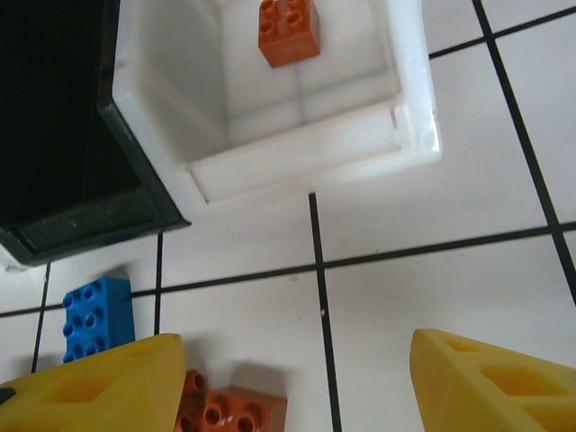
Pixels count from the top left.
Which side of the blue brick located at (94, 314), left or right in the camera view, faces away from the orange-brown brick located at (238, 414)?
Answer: Left
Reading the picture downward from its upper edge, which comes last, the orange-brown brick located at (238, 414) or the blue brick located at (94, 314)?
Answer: The orange-brown brick
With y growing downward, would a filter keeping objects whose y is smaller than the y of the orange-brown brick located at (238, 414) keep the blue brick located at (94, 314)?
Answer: Yes
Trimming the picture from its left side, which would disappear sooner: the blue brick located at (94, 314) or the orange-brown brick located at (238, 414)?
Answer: The blue brick
